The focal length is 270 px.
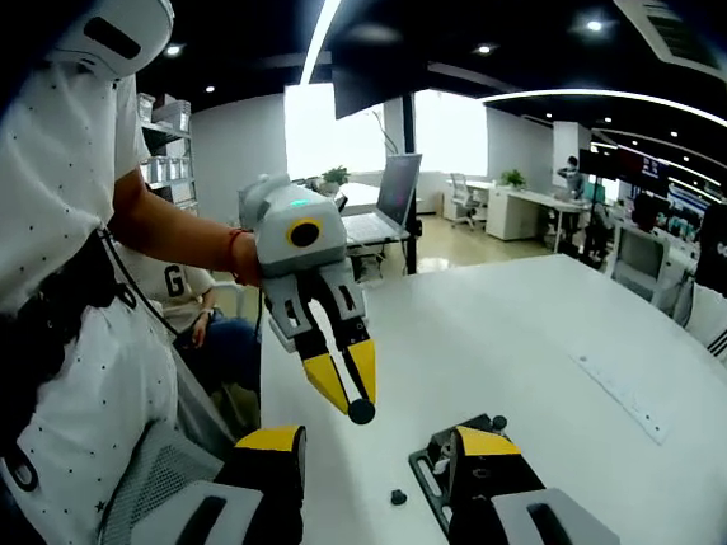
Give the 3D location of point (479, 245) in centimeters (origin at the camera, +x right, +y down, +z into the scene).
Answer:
(153.6, -37.9, 334.4)

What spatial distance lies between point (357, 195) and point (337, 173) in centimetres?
47.7

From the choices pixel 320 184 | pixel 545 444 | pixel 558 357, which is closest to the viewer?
pixel 545 444

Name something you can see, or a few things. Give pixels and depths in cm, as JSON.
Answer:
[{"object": "rubber stopper", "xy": [361, 412], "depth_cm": 16.3}]

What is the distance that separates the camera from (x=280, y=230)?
19.6cm

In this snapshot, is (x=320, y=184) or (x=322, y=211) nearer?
(x=322, y=211)

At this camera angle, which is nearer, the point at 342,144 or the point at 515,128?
the point at 342,144

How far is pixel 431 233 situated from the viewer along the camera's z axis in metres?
3.895

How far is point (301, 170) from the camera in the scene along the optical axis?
13.390 ft

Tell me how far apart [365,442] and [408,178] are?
717 mm

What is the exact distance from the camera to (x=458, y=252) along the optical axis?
3121mm

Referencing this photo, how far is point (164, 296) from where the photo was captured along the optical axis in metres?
0.786

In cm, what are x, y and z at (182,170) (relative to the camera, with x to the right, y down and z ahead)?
(-183.0, -108.5, 215.8)

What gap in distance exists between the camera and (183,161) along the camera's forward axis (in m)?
2.190

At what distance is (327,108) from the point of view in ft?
12.381

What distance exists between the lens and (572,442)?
24.1 cm

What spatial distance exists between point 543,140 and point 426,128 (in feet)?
9.788

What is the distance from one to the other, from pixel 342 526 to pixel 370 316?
1.416ft
